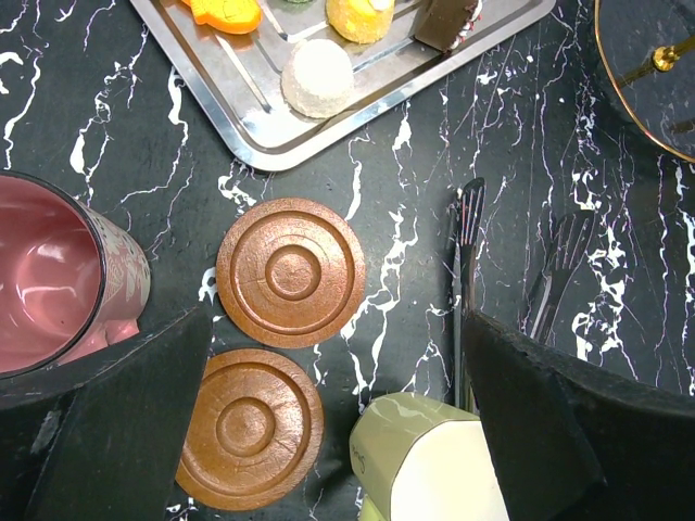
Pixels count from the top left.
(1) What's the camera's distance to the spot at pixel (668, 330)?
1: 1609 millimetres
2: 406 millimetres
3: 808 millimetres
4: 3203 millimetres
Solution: 2: 406 millimetres
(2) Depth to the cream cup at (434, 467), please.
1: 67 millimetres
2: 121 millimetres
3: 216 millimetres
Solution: 3: 216 millimetres
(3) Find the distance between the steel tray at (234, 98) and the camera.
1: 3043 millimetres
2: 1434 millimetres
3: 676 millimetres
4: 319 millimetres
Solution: 4: 319 millimetres
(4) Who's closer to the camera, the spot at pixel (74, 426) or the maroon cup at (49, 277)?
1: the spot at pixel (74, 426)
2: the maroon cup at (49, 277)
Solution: 1: the spot at pixel (74, 426)
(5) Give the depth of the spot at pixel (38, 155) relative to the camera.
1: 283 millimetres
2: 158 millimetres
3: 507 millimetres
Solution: 1: 283 millimetres
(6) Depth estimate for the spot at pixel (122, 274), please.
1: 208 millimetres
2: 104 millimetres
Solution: 1: 208 millimetres
